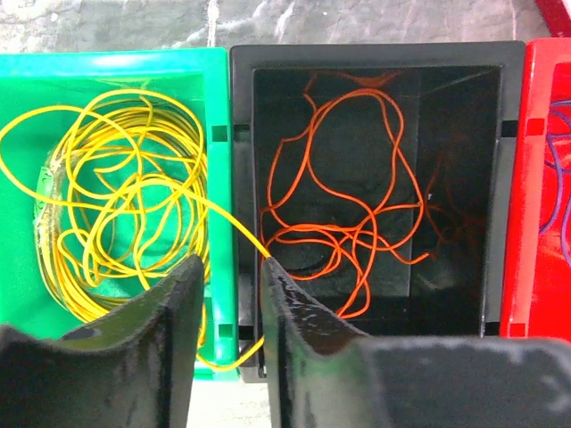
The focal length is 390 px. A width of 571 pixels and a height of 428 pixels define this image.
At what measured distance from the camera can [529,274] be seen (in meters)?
0.177

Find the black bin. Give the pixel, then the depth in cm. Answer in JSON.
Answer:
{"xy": [371, 53], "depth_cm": 16.0}

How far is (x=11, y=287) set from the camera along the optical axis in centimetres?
17.5

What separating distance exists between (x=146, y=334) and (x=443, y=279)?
18.3 cm

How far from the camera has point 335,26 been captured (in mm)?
232

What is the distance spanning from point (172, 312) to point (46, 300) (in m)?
0.161

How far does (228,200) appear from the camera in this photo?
16.6cm

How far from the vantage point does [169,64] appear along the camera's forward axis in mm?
154

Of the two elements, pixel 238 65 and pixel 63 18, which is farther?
pixel 63 18

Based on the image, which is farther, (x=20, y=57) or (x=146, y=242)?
(x=146, y=242)

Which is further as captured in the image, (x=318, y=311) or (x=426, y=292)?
(x=426, y=292)

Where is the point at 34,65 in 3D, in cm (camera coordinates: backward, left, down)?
(-14.9, 10.4, -6.2)

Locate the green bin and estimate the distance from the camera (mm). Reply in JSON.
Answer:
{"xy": [77, 62], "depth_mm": 151}

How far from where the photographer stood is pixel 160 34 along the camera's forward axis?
8.89 inches

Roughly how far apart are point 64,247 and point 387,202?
190mm

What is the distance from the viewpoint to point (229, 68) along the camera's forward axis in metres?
0.158

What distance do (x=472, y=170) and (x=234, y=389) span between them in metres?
0.203

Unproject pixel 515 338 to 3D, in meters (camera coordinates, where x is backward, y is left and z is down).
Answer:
(-0.036, -0.021, 0.011)

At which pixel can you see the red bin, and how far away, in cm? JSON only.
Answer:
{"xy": [535, 177], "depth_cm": 17.1}

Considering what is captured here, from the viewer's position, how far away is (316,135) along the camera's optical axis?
0.775 ft
